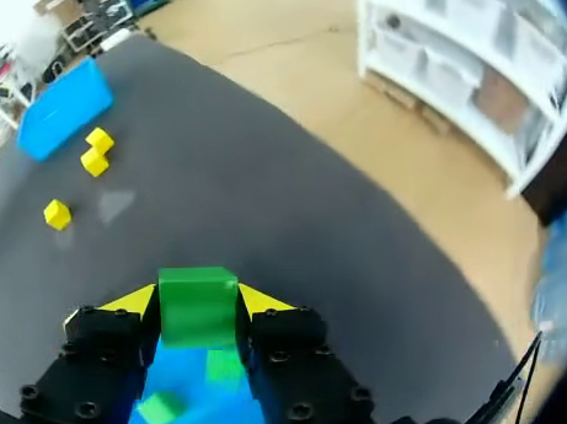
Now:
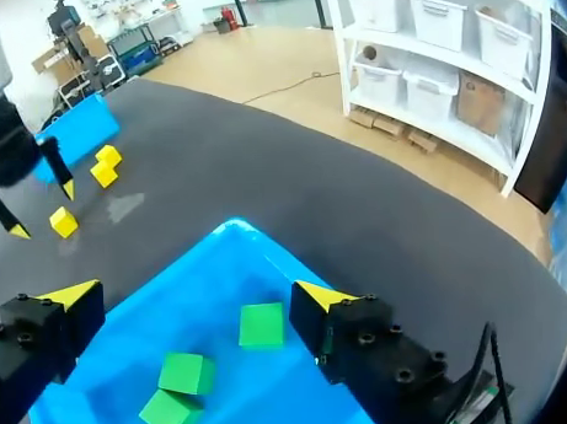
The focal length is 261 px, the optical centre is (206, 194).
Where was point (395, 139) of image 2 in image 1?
[407, 111]
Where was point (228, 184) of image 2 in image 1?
[218, 198]
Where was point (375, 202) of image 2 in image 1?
[364, 250]
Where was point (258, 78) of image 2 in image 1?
[271, 25]
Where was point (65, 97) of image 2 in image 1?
[69, 38]
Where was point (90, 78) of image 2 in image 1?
[93, 19]
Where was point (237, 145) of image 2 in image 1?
[234, 147]
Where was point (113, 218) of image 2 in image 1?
[104, 216]
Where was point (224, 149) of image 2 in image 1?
[219, 149]
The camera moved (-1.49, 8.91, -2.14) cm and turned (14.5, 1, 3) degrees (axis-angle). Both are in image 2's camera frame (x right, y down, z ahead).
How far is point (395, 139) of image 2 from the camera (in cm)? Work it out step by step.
In image 1: (407, 111)
Lens distortion: too large to triangulate
Depth ~ 109.8 cm
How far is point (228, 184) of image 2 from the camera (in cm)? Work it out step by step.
In image 1: (218, 198)
Lens distortion: small
With the camera's turn undone = (218, 198) rotated by (-14.5, -1, -3) degrees = (216, 265)
Disparity in y = 265 - 184 = 81 px
Pixels from centre = 265 - 194 = 71 px
Depth = (focal length * move down - pixels from centre * move ahead) / disparity = (261 * 8.91 - 71 * (-2.14)) / 81 = (2325.51 - (-151.94)) / 81 = 2477.45 / 81 = 30.6 cm
